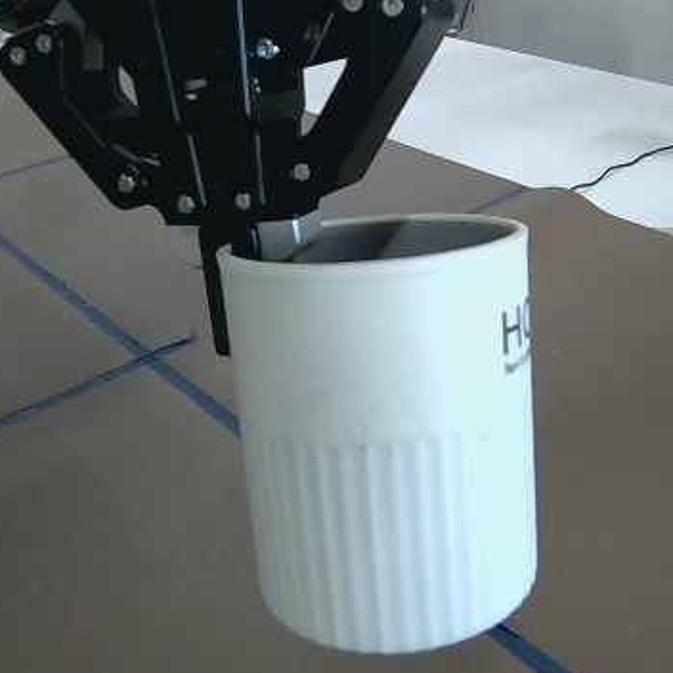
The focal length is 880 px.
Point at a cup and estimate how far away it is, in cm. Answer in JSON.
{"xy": [381, 347], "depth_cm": 22.8}
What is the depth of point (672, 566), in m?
0.423
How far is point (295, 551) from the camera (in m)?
0.249
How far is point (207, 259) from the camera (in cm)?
26.6
